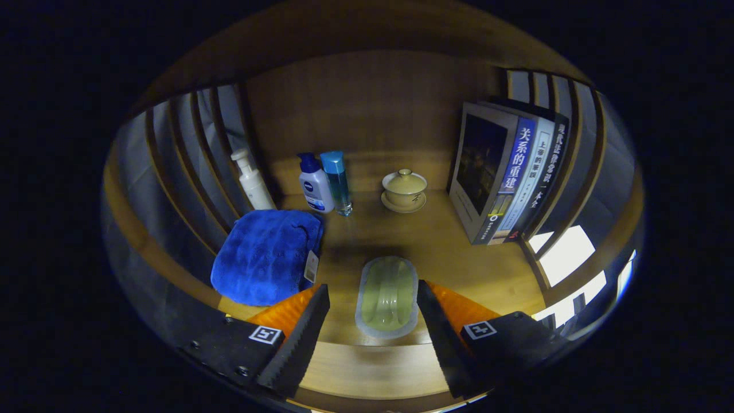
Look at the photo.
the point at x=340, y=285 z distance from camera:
25.8 cm
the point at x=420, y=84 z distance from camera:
25.6 cm
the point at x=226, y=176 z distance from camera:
26.3 cm
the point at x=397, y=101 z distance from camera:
28.9 cm
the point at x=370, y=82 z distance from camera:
26.0 cm
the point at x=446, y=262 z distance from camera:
27.6 cm
